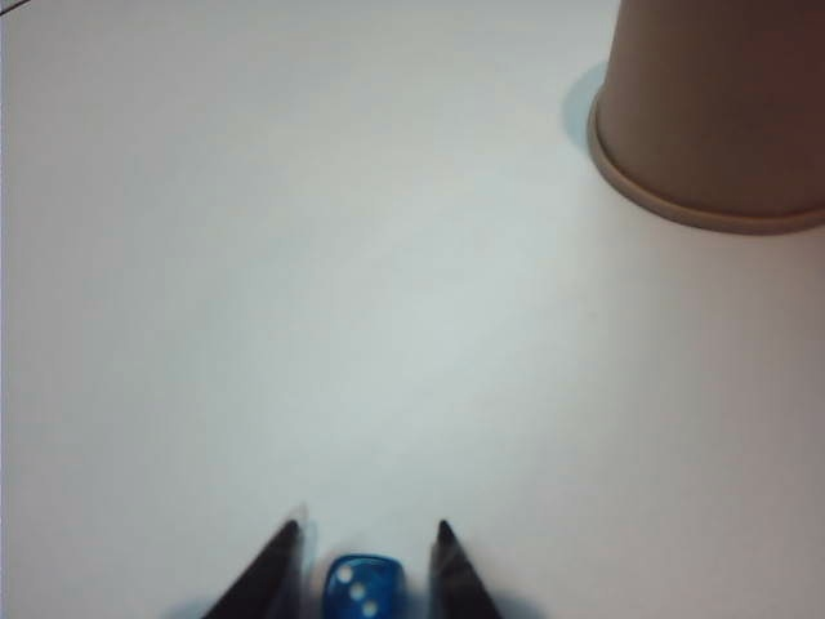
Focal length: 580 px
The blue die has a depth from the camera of 3.8 inches.
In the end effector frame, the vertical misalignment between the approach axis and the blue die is 0.3 inches down.
